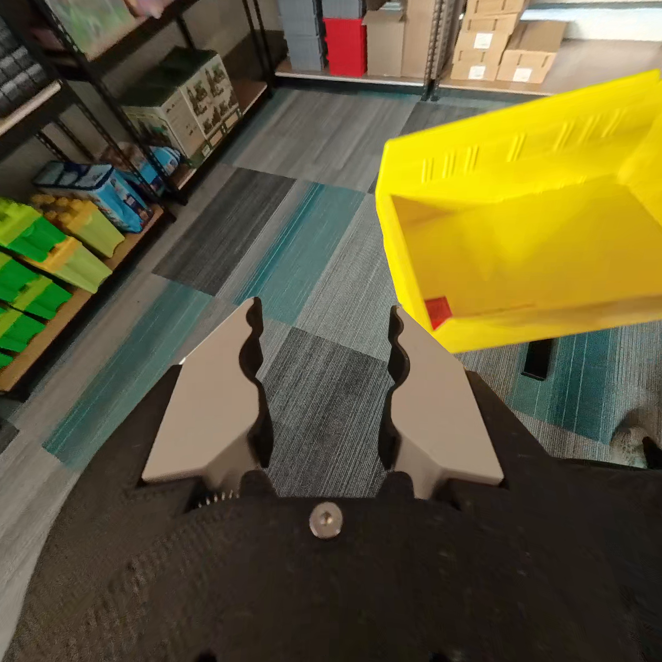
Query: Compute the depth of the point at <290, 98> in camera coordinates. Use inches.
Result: 84.1 inches
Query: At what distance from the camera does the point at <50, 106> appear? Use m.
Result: 1.078 meters
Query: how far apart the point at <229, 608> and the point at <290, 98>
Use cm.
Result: 279.9 centimeters
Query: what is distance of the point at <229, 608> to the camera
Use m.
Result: 0.041 meters
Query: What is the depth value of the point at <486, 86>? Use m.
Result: 1.718 meters
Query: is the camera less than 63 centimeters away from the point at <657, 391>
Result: nope
